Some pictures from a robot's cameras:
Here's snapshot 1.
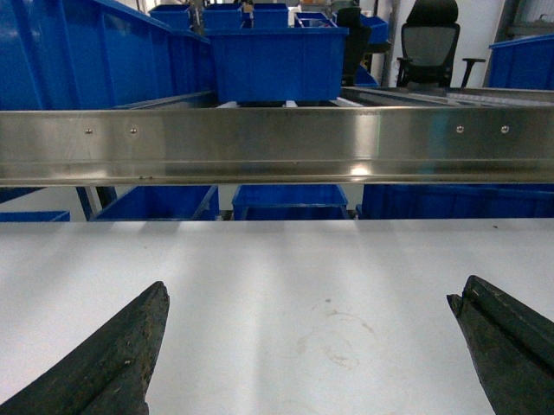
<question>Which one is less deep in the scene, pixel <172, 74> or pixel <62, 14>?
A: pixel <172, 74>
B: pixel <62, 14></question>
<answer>B</answer>
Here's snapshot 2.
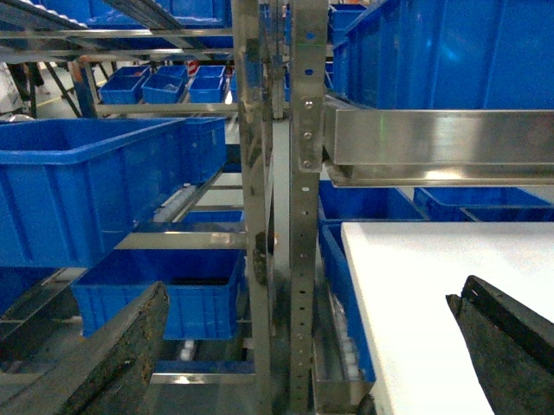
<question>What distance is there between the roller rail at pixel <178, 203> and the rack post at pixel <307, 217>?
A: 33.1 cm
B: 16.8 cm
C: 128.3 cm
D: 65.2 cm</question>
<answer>A</answer>
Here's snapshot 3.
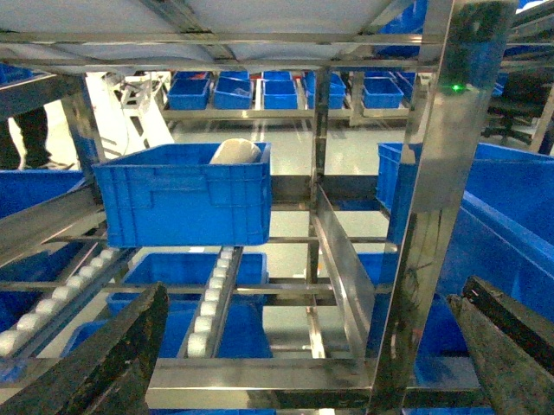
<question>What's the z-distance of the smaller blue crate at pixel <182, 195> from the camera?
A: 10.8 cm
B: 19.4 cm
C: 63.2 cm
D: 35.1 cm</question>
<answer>C</answer>
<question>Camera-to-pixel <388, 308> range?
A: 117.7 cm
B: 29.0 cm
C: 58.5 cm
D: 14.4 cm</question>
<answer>B</answer>
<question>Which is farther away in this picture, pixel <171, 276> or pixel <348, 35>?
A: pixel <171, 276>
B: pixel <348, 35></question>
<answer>A</answer>
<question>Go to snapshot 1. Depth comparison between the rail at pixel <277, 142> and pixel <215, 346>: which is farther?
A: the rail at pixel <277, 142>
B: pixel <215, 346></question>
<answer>A</answer>
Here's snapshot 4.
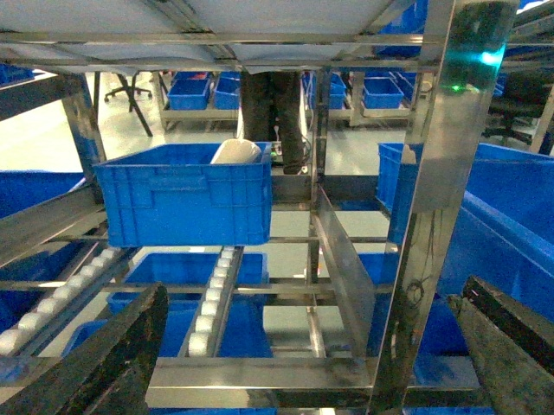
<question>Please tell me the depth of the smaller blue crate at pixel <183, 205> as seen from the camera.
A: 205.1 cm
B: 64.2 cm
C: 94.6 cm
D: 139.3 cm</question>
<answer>B</answer>
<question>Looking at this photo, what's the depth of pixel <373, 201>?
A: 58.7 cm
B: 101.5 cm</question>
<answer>B</answer>
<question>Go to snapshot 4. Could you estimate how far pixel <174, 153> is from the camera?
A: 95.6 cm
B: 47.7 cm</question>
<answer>A</answer>
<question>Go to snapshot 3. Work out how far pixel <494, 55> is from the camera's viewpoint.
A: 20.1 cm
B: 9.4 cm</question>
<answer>A</answer>
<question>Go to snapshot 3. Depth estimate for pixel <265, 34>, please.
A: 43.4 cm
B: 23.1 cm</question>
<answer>A</answer>
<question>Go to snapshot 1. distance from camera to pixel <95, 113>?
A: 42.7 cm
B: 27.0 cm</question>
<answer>A</answer>
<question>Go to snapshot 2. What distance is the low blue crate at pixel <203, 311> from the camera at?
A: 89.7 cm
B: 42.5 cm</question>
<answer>A</answer>
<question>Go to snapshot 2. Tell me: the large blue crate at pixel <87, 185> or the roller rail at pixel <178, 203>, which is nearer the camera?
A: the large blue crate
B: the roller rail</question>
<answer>A</answer>
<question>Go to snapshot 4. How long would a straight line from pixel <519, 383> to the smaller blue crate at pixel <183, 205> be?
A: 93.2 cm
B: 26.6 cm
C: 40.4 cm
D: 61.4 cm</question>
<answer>D</answer>
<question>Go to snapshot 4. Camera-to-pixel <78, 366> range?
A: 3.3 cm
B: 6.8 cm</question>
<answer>B</answer>
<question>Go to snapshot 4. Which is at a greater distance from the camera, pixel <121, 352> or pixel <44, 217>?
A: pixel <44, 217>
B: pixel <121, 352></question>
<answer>A</answer>
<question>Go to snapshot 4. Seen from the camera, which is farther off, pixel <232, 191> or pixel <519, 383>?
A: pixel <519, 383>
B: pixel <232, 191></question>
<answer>B</answer>
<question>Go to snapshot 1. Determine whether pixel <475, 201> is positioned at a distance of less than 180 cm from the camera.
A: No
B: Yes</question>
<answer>B</answer>
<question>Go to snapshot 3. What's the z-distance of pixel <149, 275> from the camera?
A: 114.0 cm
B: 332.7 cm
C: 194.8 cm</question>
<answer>A</answer>
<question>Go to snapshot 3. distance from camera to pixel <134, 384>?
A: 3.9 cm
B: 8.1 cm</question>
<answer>B</answer>
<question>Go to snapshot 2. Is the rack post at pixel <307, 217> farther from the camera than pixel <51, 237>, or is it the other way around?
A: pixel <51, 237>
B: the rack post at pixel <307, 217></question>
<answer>B</answer>
